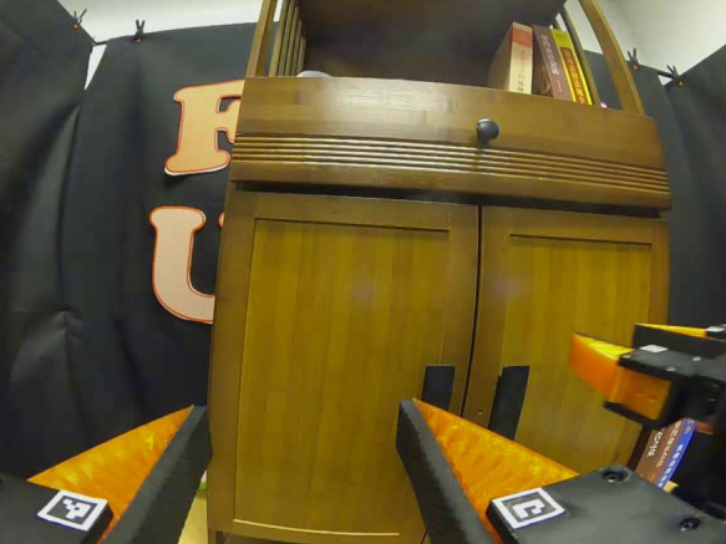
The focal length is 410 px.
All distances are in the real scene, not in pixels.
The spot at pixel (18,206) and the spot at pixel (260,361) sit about seven hundred sixty-one millimetres from each other.
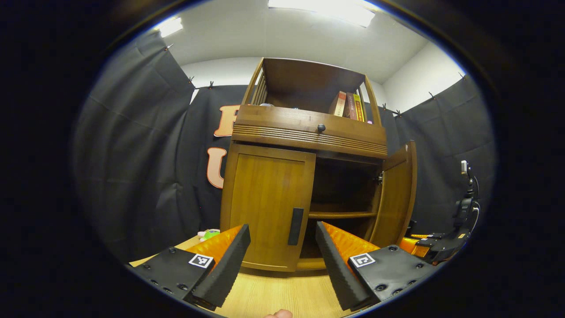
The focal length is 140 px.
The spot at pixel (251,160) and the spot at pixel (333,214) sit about three hundred thirty-eight millimetres from each other.
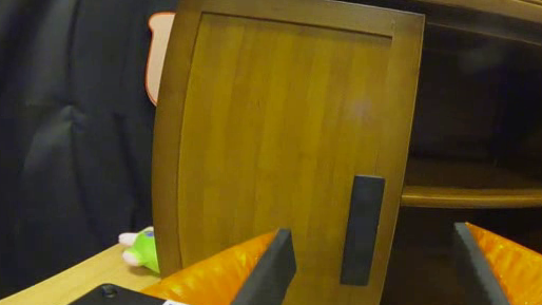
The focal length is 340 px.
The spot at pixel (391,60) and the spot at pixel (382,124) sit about seventy-five millimetres from each other.
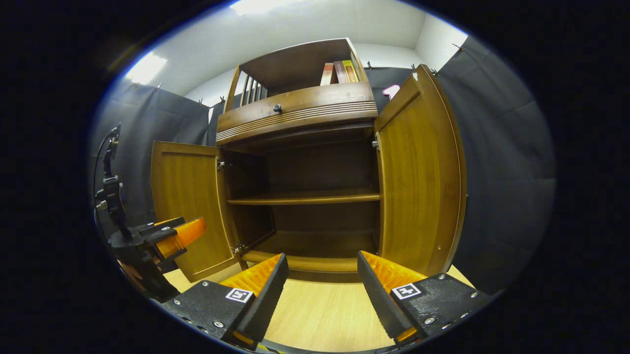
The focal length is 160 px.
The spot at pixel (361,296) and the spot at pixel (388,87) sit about one thousand three hundred fifty-one millimetres from each other.
